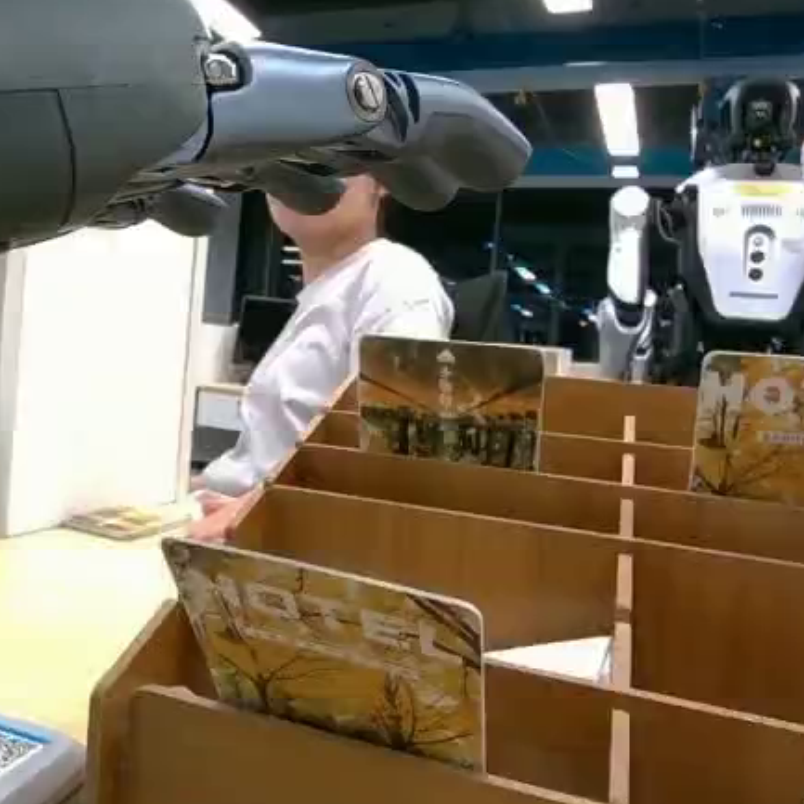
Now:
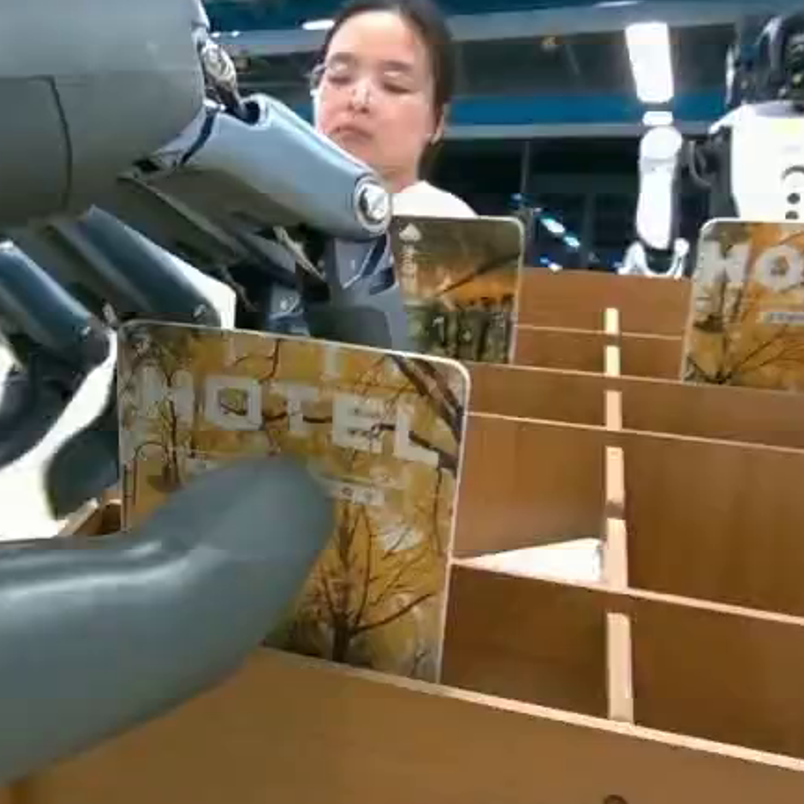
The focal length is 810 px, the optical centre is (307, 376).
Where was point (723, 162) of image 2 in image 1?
[689, 221]
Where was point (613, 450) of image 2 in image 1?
[624, 557]
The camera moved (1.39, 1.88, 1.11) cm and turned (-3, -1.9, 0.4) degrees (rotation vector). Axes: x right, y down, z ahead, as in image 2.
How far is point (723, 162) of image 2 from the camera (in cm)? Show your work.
Same point in image 1: (689, 221)
Lens distortion: small
With the camera's turn undone = (689, 221) rotated by (3, 1.9, -0.4) degrees = (726, 171)
Parallax in y = 171 - 162 = 9 px, too small to triangulate
Depth by eye ≈ 204.5 cm
